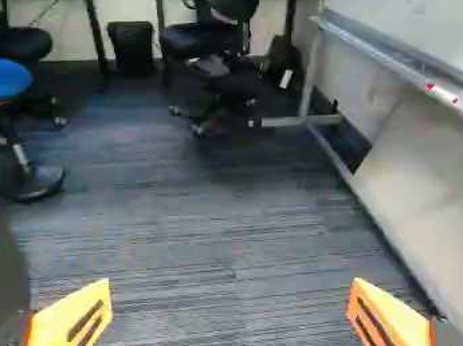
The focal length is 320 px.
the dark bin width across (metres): 0.30
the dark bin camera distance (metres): 2.65
